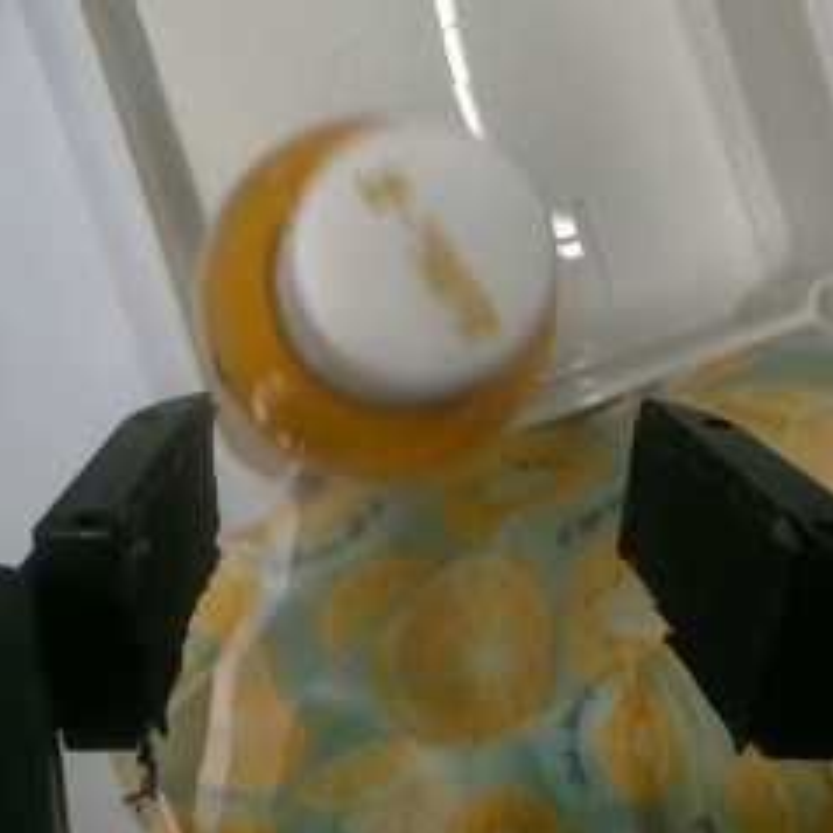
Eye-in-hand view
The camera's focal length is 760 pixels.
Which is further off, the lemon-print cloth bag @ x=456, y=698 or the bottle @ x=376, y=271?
the lemon-print cloth bag
